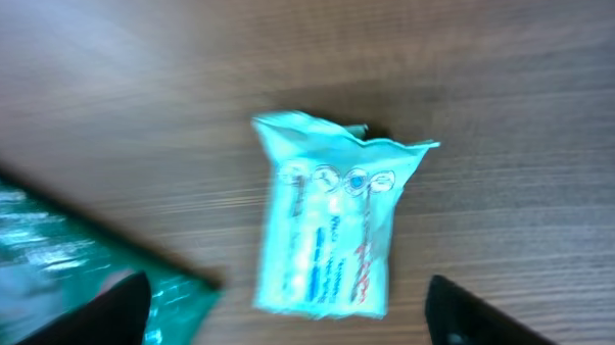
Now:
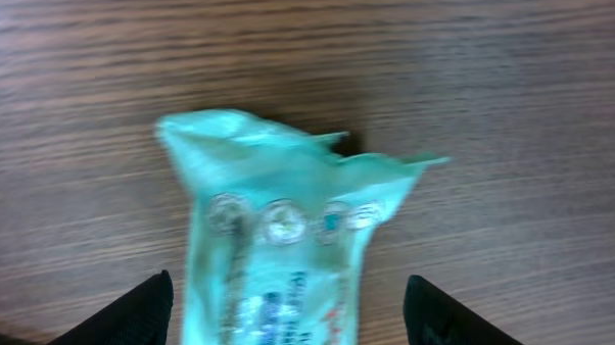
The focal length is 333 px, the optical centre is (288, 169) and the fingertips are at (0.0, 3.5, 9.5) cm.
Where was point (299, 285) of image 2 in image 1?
[333, 224]
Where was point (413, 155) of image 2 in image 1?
[418, 141]
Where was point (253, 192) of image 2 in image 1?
[308, 160]
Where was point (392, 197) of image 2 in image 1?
[400, 170]
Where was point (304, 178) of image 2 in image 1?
[340, 153]
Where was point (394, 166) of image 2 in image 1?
[401, 148]
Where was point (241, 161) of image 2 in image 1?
[302, 142]
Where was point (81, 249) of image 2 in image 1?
[205, 198]
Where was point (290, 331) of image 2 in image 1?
[331, 256]
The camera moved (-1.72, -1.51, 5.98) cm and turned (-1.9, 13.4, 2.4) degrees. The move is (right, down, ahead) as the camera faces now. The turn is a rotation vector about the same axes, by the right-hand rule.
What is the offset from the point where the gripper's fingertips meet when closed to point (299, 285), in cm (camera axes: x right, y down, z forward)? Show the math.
In image 1: (333, 224)
Lens distortion: small
Corrected for the turn = (333, 224) rotated by (1.9, -13.4, -2.4) degrees = (257, 212)
Disparity in y = 212 - 285 = -73 px
Pixels from centre = 212 - 169 = 43 px
Depth = (focal length * move down - pixels from centre * move ahead) / disparity = (333 * (-1.51) - 43 * 5.98) / (-73) = (-502.83 - 257.14) / (-73) = -759.97 / (-73) = 10.4 cm
Right of the camera = (x - centre x) * depth / focal length = (299 - 288) * 10.4 / 333 = 0.3 cm
Down from the camera = (y - centre y) * depth / focal length = (285 - 169) * 10.4 / 333 = 3.6 cm
Offset = (right, down, depth) - fingertips = (0.3, 3.6, 10.4) - (0.0, 3.5, 9.5) = (0.3, 0.1, 0.9) cm
Between the fingers? maybe
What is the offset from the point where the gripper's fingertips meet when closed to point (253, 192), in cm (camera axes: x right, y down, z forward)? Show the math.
In image 1: (308, 160)
Lens distortion: small
Corrected for the turn = (308, 160) rotated by (1.9, -13.4, -2.4) degrees = (229, 150)
Disparity in y = 150 - 192 = -42 px
Pixels from centre = 150 - 169 = -19 px
Depth = (focal length * move down - pixels from centre * move ahead) / disparity = (333 * (-1.51) - (-19) * 5.98) / (-42) = (-502.83 - (-113.62)) / (-42) = -389.21 / (-42) = 9.3 cm
Right of the camera = (x - centre x) * depth / focal length = (253 - 288) * 9.3 / 333 = -1.0 cm
Down from the camera = (y - centre y) * depth / focal length = (192 - 169) * 9.3 / 333 = 0.6 cm
Offset = (right, down, depth) - fingertips = (-1.0, 0.6, 9.3) - (0.0, 3.5, 9.5) = (-1.0, -2.9, -0.2) cm
Between the fingers? no
